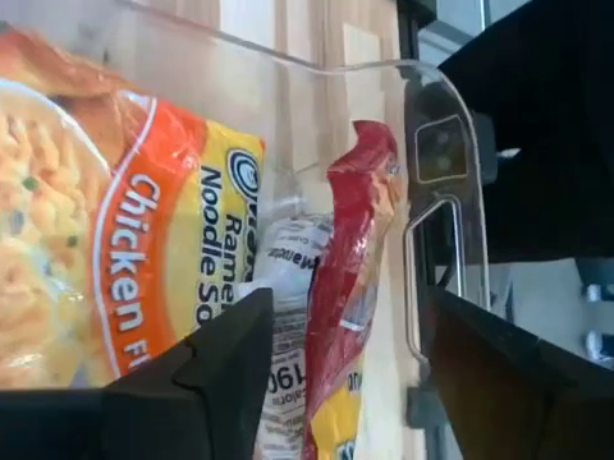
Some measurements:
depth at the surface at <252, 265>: 15.1 cm
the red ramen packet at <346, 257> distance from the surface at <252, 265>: 5.2 cm
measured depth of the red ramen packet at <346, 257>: 10.8 cm
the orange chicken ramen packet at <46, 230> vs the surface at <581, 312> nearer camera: the orange chicken ramen packet at <46, 230>
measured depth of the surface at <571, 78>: 48.8 cm
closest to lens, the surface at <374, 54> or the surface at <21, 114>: the surface at <21, 114>
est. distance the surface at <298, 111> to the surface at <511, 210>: 42.2 cm
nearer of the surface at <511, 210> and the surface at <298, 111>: the surface at <298, 111>
